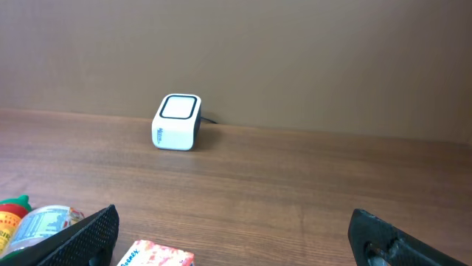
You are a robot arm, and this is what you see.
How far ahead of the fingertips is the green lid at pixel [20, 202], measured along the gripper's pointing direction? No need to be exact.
~17 centimeters

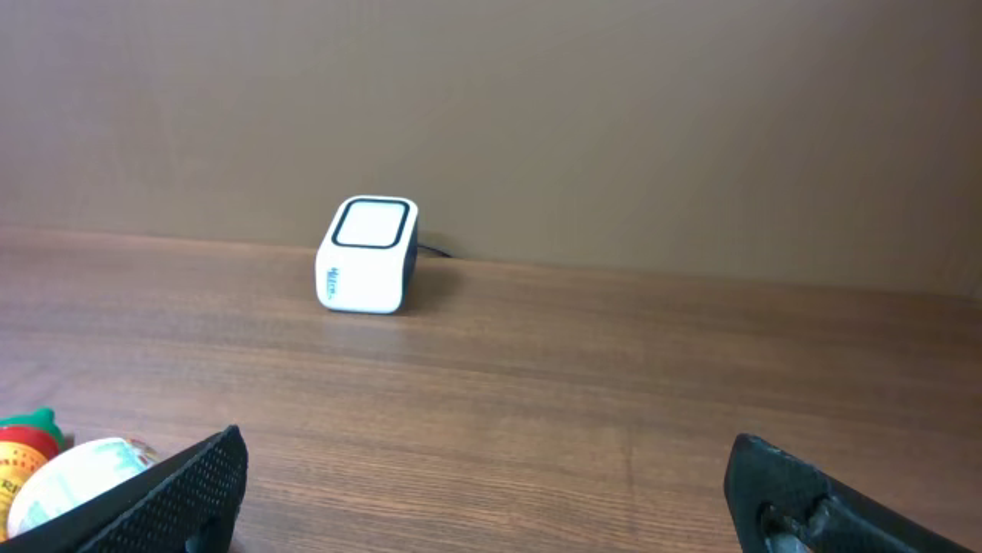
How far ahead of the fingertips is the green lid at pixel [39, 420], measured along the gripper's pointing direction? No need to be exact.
~17 centimeters

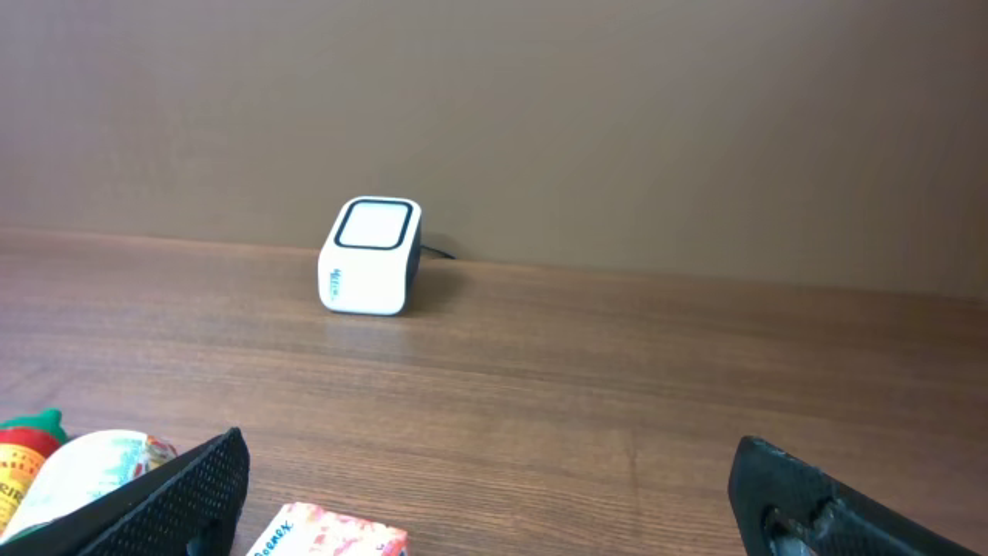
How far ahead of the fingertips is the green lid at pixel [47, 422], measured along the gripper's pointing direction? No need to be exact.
~17 centimeters

